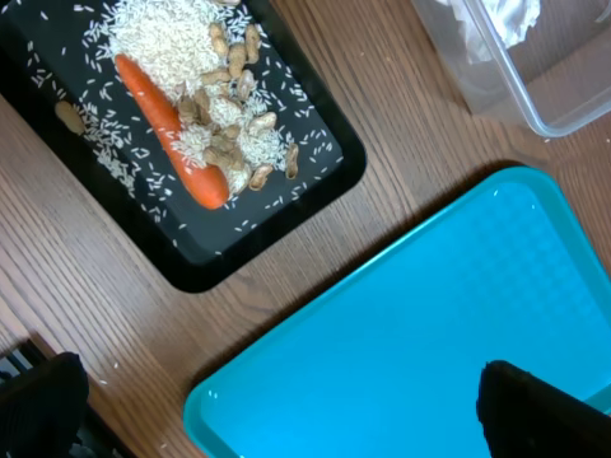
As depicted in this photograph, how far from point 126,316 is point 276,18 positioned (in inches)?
11.17

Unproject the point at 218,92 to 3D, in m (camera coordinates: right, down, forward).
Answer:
(-0.069, -0.107, 0.321)

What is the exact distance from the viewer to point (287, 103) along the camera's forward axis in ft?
1.10

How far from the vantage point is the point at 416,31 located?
33.8cm

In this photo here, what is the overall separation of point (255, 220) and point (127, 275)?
0.12 m

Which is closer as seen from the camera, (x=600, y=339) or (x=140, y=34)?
(x=140, y=34)

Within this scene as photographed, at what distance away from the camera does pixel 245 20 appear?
315 millimetres

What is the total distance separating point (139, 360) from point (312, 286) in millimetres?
179

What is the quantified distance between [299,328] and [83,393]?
1.015 ft

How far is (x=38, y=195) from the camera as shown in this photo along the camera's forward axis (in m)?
0.33

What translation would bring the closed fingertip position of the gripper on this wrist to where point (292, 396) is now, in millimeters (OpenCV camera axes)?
(-8, 134, 319)

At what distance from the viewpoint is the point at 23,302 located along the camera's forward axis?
353mm

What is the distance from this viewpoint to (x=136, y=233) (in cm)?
33.6

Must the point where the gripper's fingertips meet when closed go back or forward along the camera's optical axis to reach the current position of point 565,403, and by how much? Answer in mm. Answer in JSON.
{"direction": "back", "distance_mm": 22}

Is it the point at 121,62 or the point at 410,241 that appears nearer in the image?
the point at 121,62

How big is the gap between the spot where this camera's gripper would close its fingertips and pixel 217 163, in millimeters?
247

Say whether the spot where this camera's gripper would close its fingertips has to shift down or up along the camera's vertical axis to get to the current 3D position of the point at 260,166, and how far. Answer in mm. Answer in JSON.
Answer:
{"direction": "up", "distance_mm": 86}

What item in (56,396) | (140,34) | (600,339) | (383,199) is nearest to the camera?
(56,396)

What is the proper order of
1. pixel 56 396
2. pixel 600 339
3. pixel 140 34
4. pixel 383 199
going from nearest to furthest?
pixel 56 396
pixel 140 34
pixel 383 199
pixel 600 339

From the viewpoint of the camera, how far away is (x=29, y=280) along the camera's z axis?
349mm

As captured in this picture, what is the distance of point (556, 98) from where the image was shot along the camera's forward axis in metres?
0.31

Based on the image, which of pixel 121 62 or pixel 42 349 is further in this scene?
pixel 42 349

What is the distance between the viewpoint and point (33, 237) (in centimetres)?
34.0

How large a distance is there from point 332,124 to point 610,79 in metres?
0.19

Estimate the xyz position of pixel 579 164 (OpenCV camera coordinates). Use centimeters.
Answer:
(25.0, -5.9, 38.8)

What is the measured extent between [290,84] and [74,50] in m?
0.17

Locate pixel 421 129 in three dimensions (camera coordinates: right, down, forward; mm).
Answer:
(99, -86, 360)
